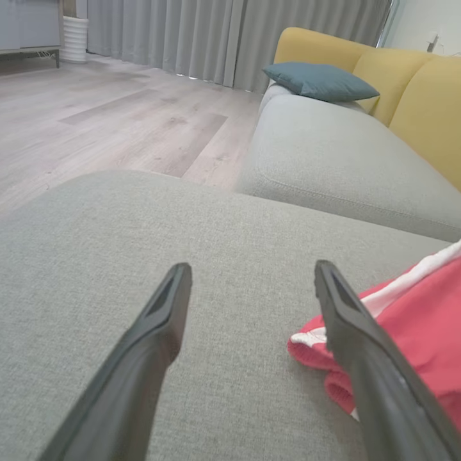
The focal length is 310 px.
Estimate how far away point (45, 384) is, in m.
0.184
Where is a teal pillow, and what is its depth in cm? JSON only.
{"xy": [320, 82], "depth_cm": 153.2}
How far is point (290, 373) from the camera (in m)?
0.218
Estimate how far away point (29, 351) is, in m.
0.199
